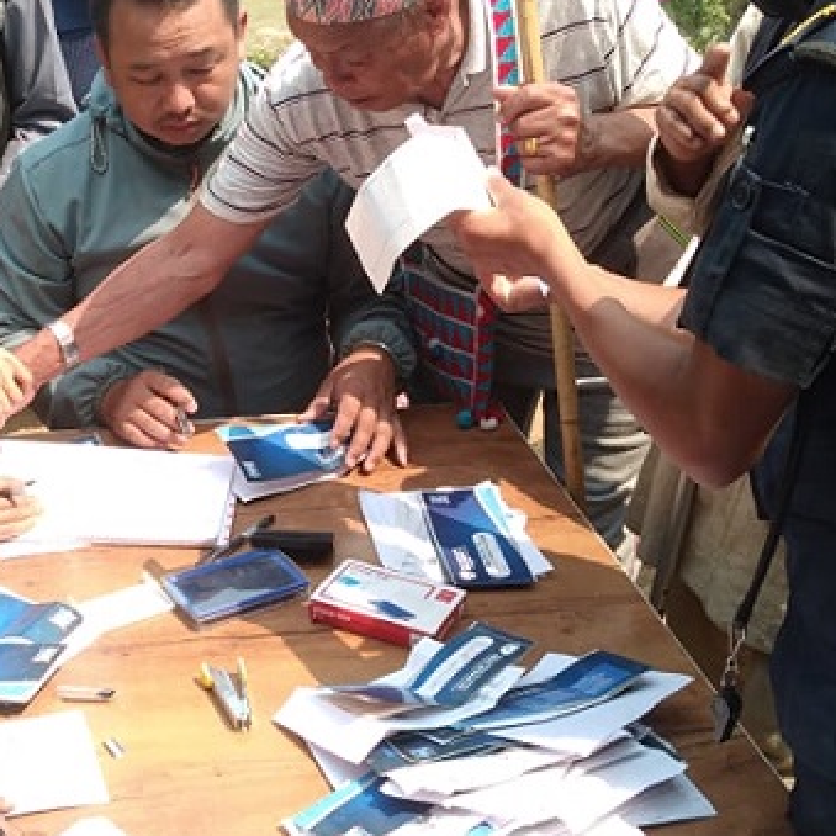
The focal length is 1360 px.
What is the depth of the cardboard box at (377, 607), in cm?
197.4
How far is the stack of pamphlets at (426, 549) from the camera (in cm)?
219.5
